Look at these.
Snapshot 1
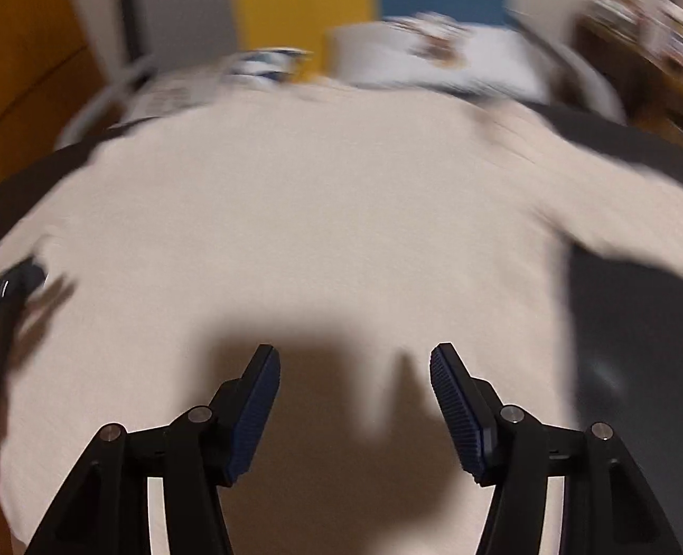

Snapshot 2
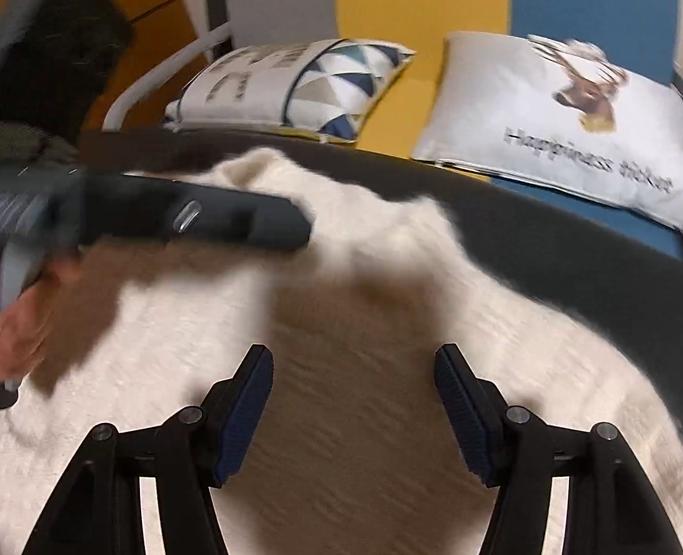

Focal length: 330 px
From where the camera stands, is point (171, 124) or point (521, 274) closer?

point (521, 274)

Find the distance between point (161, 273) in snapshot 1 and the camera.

about 8.4 in

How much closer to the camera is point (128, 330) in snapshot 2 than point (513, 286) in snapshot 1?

1.2 in

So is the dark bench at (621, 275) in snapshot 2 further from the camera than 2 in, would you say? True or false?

true

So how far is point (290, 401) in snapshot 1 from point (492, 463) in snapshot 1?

about 4.6 in

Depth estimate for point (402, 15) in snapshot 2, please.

about 19.8 in

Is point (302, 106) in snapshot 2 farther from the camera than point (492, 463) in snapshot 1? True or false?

true

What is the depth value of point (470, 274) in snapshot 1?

about 7.4 in

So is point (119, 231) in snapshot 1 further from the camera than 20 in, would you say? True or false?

false

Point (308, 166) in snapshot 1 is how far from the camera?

about 10.0 in

